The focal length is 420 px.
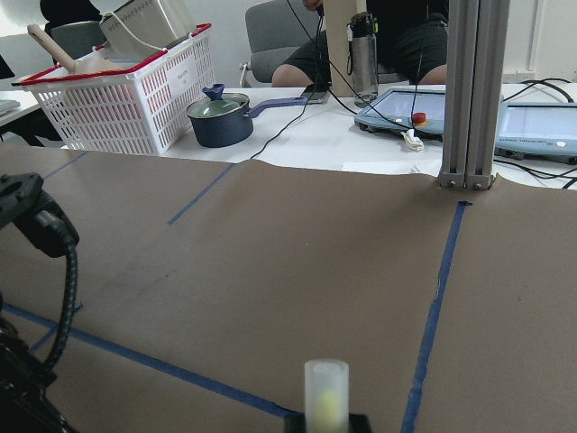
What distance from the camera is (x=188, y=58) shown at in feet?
3.886

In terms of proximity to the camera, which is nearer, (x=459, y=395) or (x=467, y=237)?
(x=459, y=395)

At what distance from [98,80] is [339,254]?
30.28 inches

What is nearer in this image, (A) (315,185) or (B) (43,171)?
(A) (315,185)

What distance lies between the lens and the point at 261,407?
1.196ft

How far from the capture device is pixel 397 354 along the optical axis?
0.386m

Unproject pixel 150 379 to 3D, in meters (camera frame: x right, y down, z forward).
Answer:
(-0.137, 0.161, 0.409)

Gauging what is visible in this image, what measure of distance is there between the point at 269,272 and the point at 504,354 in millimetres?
263

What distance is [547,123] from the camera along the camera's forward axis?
0.844m

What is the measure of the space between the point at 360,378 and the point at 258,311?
0.447 ft

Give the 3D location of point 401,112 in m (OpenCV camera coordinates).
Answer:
(0.271, -0.248, 1.007)

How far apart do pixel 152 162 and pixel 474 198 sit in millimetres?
601

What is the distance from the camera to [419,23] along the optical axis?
1.393m

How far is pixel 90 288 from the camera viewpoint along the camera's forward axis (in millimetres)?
543

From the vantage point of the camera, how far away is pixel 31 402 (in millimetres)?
265

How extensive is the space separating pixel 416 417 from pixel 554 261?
0.242m

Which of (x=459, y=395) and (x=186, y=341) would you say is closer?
(x=459, y=395)

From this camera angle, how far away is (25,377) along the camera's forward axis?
10.70 inches

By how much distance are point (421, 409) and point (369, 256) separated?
19.5 cm

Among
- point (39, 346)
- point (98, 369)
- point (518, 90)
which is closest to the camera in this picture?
point (98, 369)

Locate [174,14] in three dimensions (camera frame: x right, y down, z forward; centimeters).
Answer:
(-33.3, -58.0, 120.7)

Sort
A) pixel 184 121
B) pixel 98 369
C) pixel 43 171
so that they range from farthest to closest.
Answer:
1. pixel 184 121
2. pixel 43 171
3. pixel 98 369

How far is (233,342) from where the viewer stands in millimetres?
430
